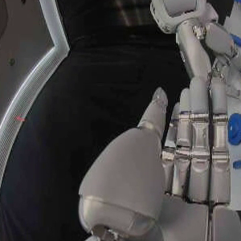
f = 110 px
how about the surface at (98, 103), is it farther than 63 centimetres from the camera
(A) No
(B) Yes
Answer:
B
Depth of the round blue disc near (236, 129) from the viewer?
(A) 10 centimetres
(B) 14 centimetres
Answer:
B
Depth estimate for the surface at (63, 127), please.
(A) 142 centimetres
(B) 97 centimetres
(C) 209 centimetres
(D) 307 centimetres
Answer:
B
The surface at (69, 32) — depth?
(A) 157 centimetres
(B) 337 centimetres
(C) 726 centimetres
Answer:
A
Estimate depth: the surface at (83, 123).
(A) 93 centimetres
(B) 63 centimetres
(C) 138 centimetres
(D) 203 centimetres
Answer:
A
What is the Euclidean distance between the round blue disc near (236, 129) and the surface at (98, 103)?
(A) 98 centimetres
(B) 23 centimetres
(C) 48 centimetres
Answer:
A
